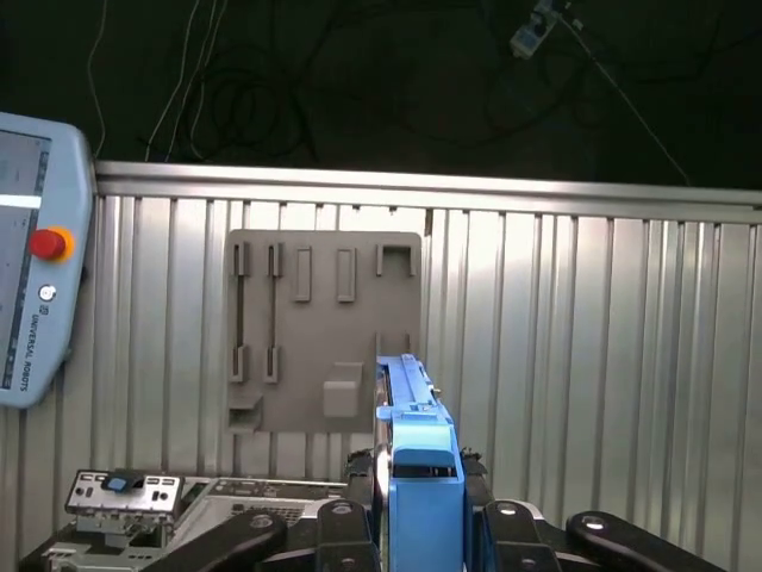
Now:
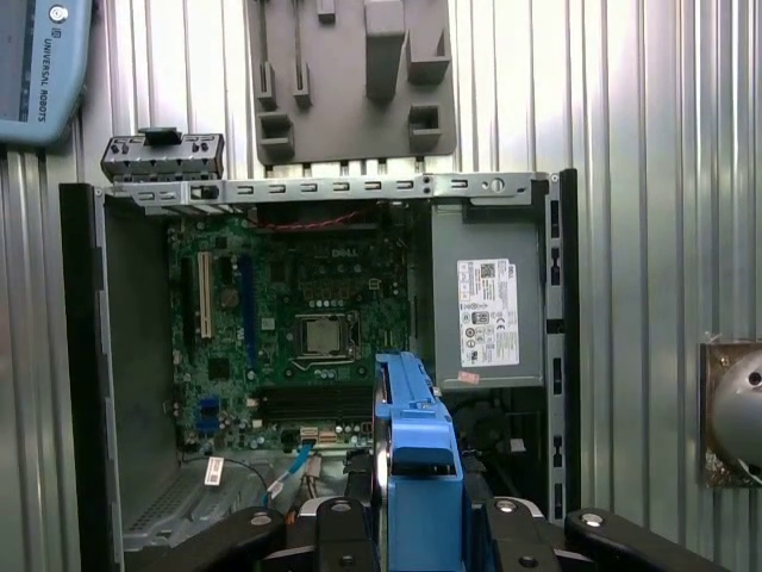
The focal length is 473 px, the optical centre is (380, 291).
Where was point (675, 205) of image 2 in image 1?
[628, 492]
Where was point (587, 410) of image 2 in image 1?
out of view
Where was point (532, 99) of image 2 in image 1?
[496, 382]
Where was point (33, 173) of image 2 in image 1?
[14, 418]
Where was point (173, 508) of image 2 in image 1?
out of view
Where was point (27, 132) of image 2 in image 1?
[10, 399]
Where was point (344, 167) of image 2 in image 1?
[310, 435]
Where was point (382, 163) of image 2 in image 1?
[347, 435]
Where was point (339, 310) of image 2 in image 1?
out of view
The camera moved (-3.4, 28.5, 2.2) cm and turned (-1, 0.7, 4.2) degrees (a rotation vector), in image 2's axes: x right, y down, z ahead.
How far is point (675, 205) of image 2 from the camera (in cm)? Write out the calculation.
Same point in image 1: (628, 492)
Lens distortion: small
Corrected for the turn = (628, 492) rotated by (1, -0.7, -4.2) degrees = (633, 463)
Disparity in y = 463 - 205 = 258 px
Pixels from centre = 463 - 291 = 172 px
Depth = (focal length * move down - pixels from centre * move ahead) / disparity = (473 * 28.5 - 172 * 2.2) / 258 = (13480.5 - 378.4) / 258 = 13102.1 / 258 = 50.8 cm
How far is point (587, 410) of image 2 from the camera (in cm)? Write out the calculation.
Same point in image 1: out of view, so can't triangulate
Depth ≈ 50.8 cm
